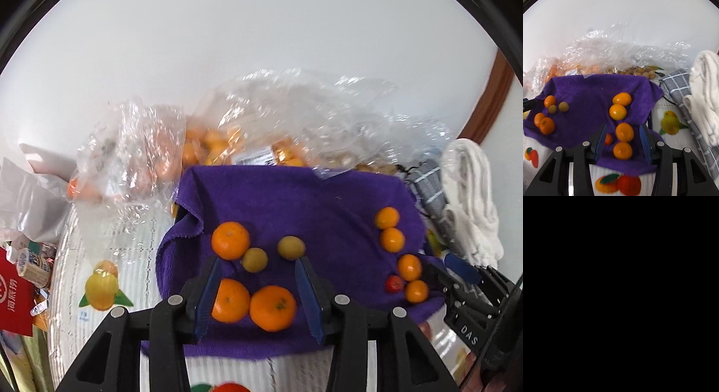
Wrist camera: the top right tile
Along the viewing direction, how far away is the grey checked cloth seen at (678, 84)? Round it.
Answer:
21 centimetres
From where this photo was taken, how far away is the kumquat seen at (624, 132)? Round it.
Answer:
15 centimetres
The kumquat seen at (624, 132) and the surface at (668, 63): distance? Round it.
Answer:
21 centimetres
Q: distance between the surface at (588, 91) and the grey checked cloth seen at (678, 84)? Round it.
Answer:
25 centimetres
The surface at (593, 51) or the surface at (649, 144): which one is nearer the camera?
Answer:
The surface at (649, 144)
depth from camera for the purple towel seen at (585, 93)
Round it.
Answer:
25 centimetres
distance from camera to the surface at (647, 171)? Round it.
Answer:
11 centimetres
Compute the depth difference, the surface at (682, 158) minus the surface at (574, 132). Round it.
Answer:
-12 centimetres
